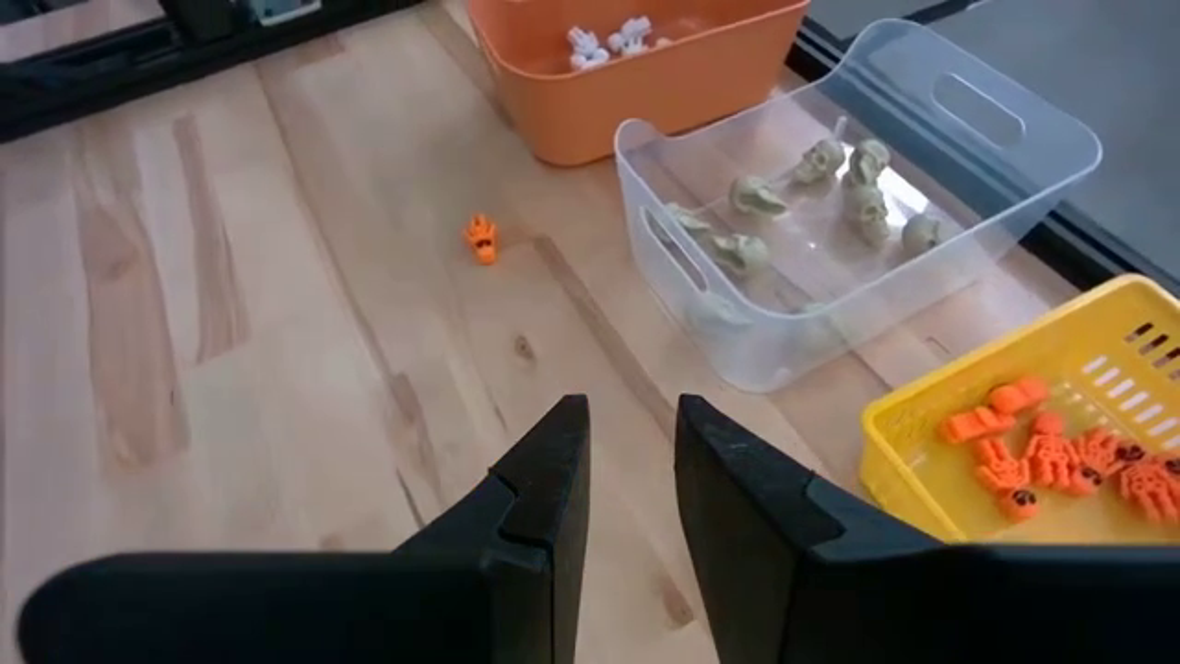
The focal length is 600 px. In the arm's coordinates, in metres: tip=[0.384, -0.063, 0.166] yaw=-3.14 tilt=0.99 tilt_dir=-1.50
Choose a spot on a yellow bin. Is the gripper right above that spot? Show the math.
Yellow bin: at (1099, 347)
Going straight down, the gripper lands at: (652, 616)
Offset right in the image: about 0.213 m
Offset up in the image: about 0.108 m
Image right, in the arm's axes = (cos(yaw), sin(yaw)) = (cos(-3.14), sin(-3.14)) = (-1.000, -0.002)
Image up, in the arm's axes = (-sin(yaw), cos(yaw)) = (0.002, -1.000)
Move = offset right * image right + offset up * image up = 0.213 * (-1.000, -0.002) + 0.108 * (0.002, -1.000) = (-0.213, -0.108) m
Target = tip + move = (0.384, -0.063) + (-0.213, -0.108) = (0.171, -0.171) m
Length of the move = sqrt((-0.213)^2 + (-0.108)^2) = 0.239 m
Lined up (within 0.02 m)? 0.239 >= 0.02, so no
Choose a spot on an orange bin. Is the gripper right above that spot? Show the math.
Orange bin: at (677, 85)
Going straight down, the gripper lands at: (652, 616)
Offset right in the image: about 0.031 m
Offset up in the image: about 0.282 m
Image right, in the arm's axes = (cos(yaw), sin(yaw)) = (cos(-3.14), sin(-3.14)) = (-1.000, -0.002)
Image up, in the arm's axes = (-sin(yaw), cos(yaw)) = (0.002, -1.000)
Move = offset right * image right + offset up * image up = 0.031 * (-1.000, -0.002) + 0.282 * (0.002, -1.000) = (-0.030, -0.282) m
Target = tip + move = (0.384, -0.063) + (-0.030, -0.282) = (0.354, -0.345) m
Length of the move = sqrt((-0.030)^2 + (-0.282)^2) = 0.284 m
Lined up (within 0.02 m)? 0.284 >= 0.02, so no
